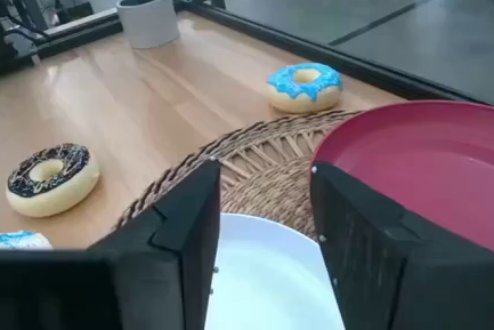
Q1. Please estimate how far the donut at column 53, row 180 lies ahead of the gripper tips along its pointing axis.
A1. 19 cm

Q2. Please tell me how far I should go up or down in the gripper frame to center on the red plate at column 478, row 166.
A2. down by 7 cm

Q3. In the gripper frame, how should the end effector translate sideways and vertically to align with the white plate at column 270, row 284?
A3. right by 1 cm, down by 11 cm

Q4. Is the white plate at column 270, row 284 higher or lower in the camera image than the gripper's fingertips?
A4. lower

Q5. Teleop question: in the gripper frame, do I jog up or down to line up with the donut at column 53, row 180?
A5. down

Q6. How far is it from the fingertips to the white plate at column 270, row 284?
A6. 13 cm

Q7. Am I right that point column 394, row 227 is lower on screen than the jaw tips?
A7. yes

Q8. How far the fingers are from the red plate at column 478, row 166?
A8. 25 cm

